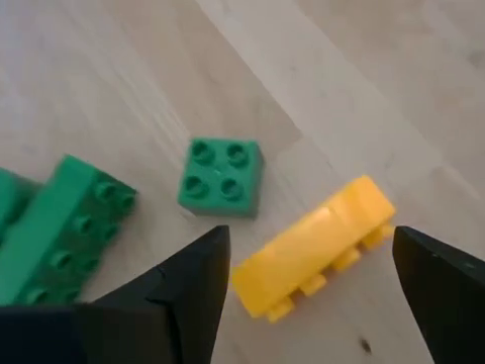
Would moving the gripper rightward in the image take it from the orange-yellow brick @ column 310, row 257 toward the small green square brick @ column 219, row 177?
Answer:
No
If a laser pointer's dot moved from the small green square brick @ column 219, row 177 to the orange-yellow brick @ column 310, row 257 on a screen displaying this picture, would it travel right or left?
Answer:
Right
